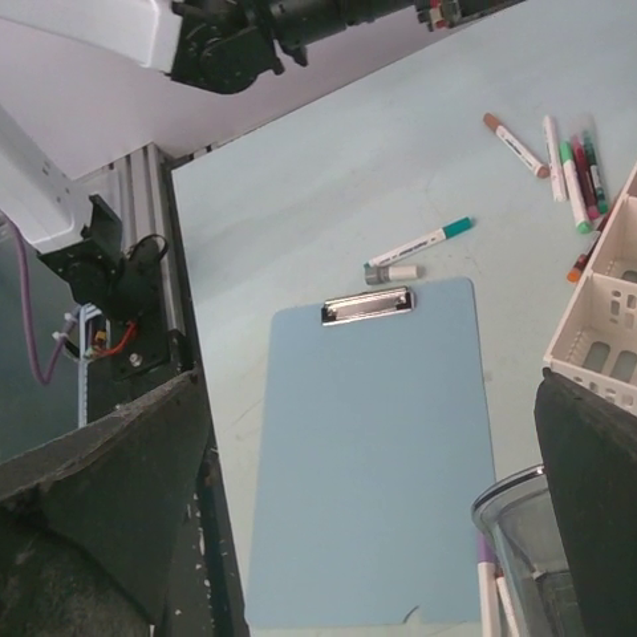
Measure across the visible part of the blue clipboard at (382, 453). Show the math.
Physical size ~ 21.7 cm
Edge pixels: (260, 453), (491, 453)
Apparent size = 491 - 260 = 231 px
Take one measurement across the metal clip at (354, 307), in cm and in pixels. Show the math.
Physical size ~ 10.0 cm
Edge pixels: (321, 314), (414, 297)
Apparent size = sqrt((414 - 321)**2 + (314 - 297)**2) = 95 px
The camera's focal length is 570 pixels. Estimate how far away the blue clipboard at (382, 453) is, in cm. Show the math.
Depth = focal length * physical size / apparent size = 570 * 21.7 / 231 = 53.5 cm
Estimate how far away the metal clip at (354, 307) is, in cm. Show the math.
Depth = focal length * physical size / apparent size = 570 * 10.0 / 95 = 60.0 cm
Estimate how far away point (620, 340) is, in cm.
49.5
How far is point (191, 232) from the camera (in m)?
0.744
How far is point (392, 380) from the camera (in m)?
0.547
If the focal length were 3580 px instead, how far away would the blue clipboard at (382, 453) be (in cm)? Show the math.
Depth = focal length * physical size / apparent size = 3580 * 21.7 / 231 = 336.3 cm
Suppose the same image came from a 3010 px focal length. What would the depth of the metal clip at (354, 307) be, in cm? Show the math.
Depth = focal length * physical size / apparent size = 3010 * 10.0 / 95 = 316.8 cm
